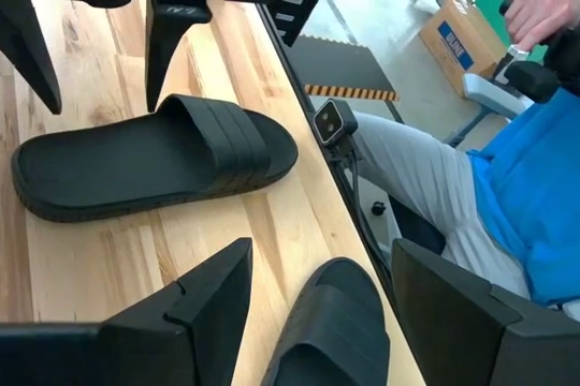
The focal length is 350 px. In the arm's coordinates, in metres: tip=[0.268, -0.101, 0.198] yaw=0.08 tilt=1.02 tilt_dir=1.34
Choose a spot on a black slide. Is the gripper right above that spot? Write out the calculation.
Black slide: pixel (142, 157)
Going straight down, the gripper lands at: (187, 361)
Error right in the image ≈ -0.075 m
Error up in the image ≈ 0.157 m
Image right, in the arm's axes = (cos(yaw), sin(yaw)) = (cos(0.08), sin(0.08)) = (0.997, 0.080)
Image up, in the arm's axes = (-sin(yaw), cos(yaw)) = (-0.080, 0.997)
Move = error right · image right + error up · image up = -0.075 · (0.997, 0.080) + 0.157 · (-0.080, 0.997) = (-0.087, 0.151) m
Goal = tip + move = (0.268, -0.101) + (-0.087, 0.151) = (0.181, 0.050) m
Length of the move = √((-0.087)² + 0.151²) = 0.174 m
Lined up (within 0.02 m)? 0.174 ≥ 0.02, so no
